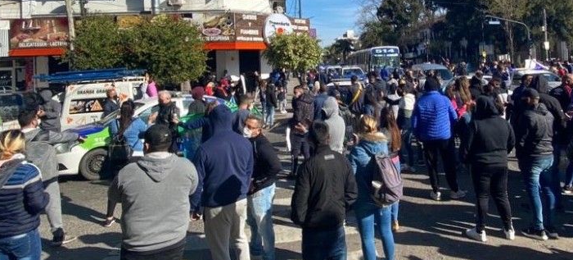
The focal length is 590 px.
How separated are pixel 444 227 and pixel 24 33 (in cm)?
2962

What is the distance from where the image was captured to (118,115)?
11.4 metres

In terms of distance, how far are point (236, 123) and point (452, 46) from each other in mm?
53570

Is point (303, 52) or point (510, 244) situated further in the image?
point (303, 52)

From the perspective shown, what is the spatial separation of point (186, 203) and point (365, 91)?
8.22 meters

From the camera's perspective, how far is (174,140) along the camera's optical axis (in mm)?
8924

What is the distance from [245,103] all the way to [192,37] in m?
17.0

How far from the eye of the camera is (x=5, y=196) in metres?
4.45

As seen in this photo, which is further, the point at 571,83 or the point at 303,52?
the point at 303,52

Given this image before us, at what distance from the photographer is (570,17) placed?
50204 millimetres

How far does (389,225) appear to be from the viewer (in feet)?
17.5

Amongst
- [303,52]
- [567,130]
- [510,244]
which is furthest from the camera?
[303,52]

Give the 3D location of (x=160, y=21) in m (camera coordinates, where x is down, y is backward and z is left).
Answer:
(-4.09, -23.29, 4.73)

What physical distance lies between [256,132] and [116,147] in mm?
4211

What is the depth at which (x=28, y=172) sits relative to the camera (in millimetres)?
4555

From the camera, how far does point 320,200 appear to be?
13.8 ft

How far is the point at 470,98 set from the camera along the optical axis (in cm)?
1001

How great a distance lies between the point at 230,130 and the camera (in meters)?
5.35

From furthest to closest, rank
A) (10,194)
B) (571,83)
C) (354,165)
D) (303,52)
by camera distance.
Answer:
(303,52) > (571,83) > (354,165) > (10,194)

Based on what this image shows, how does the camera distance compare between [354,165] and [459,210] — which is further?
[459,210]

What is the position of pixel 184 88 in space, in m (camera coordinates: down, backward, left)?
(-1.94, -29.01, 4.83)

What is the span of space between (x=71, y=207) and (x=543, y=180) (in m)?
6.79

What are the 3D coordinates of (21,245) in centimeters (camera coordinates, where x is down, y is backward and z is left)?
(87, -453, 196)
